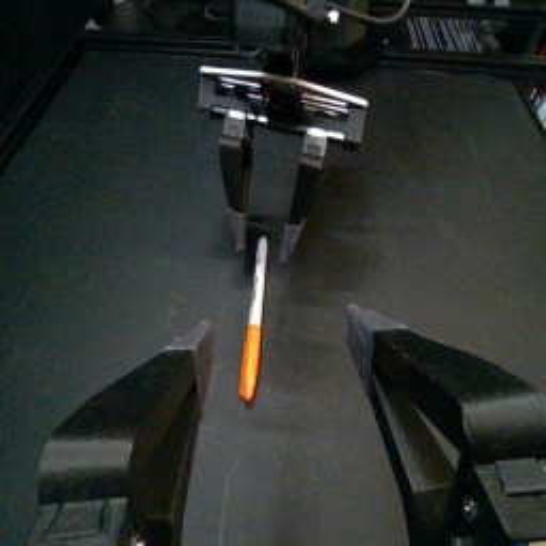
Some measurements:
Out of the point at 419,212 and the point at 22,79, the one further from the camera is the point at 22,79.
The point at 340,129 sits 30.3 cm from the camera.
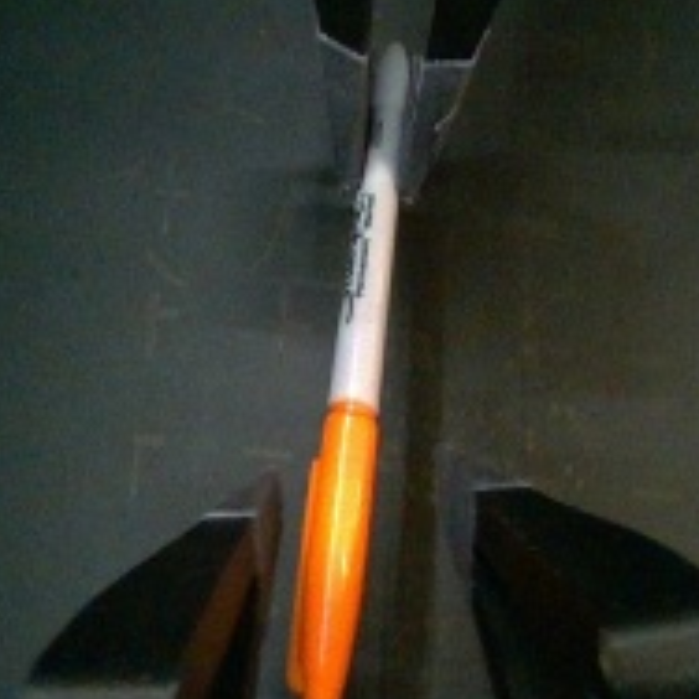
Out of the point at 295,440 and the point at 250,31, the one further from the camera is the point at 250,31.
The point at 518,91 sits 21.7 cm from the camera.
